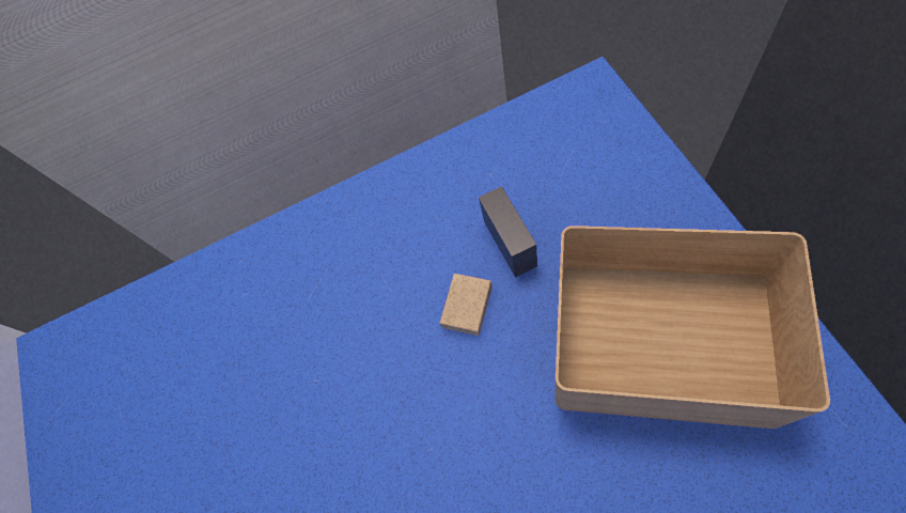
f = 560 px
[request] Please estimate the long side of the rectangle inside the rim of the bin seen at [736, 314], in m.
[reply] approx. 0.19 meters
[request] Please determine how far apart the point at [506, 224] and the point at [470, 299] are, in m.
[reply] approx. 0.08 meters
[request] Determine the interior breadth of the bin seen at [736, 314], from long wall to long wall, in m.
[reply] approx. 0.14 meters
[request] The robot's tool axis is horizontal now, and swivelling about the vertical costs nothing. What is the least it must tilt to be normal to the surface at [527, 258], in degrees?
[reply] approx. 0°
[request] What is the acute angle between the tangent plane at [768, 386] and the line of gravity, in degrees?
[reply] approx. 90°
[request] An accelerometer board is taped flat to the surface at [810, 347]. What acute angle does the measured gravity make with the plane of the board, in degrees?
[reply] approx. 0°
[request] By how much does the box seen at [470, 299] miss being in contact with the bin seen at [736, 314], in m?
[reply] approx. 0.07 meters
